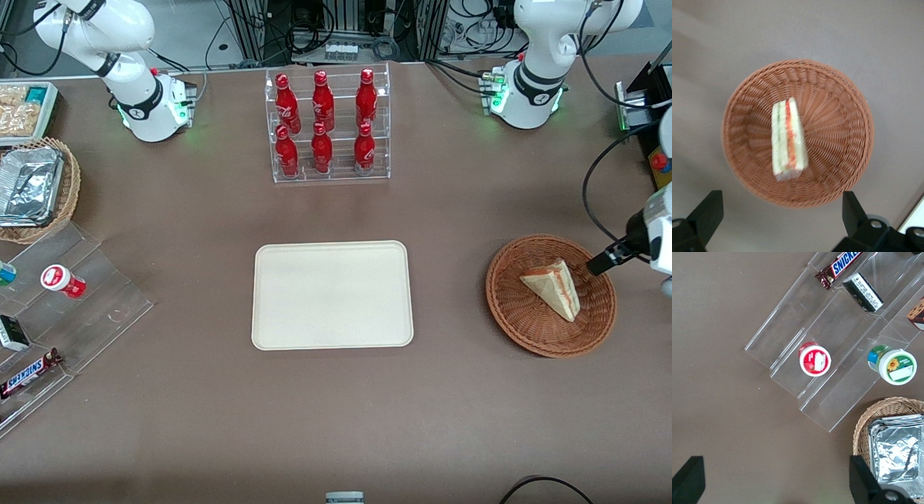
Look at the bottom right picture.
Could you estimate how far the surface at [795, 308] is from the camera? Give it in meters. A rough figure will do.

0.56 m

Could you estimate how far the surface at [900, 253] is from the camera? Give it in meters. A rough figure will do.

0.54 m

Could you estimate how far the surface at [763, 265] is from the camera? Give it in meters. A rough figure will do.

0.54 m

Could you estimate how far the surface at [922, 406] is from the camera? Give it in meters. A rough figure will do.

0.61 m

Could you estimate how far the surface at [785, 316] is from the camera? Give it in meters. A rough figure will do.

0.57 m

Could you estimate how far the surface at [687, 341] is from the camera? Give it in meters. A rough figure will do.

0.57 m

